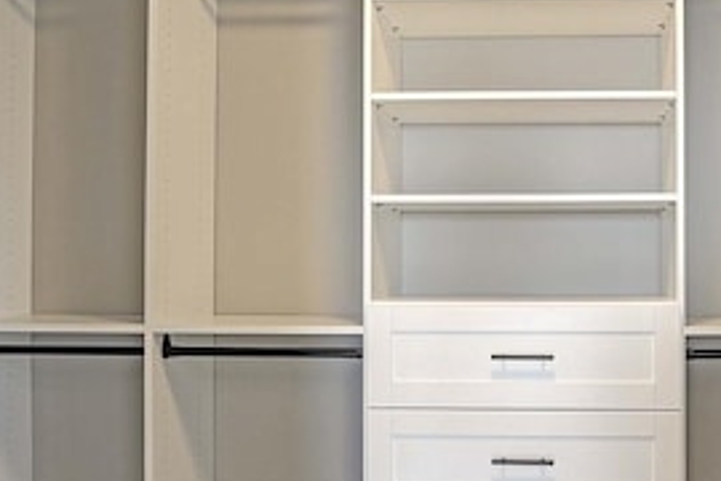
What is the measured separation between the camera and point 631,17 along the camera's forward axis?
8.83 ft

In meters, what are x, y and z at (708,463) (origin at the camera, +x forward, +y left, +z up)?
(2.87, -0.97, -0.63)

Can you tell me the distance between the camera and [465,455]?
2.50 m

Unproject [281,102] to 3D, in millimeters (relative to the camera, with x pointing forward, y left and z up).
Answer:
(3156, 217, 396)

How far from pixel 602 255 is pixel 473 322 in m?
0.62

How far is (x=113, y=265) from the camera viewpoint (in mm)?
3216

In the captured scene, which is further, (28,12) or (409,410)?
(28,12)

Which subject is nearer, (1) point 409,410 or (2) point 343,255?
(1) point 409,410

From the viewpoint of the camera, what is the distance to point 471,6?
2626 millimetres

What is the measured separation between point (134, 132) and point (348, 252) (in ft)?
2.33

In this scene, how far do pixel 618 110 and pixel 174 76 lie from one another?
1.15 meters

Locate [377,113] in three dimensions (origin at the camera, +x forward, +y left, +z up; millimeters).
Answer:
(2679, -48, 315)

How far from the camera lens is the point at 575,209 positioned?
289cm

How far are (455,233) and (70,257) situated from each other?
111 centimetres

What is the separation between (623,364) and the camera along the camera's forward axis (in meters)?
2.43

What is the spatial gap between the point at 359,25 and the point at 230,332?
101 centimetres

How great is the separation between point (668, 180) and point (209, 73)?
1336 mm

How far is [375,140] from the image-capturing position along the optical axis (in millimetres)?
2634

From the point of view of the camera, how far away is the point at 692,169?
2.90 metres

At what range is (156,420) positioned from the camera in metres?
2.72
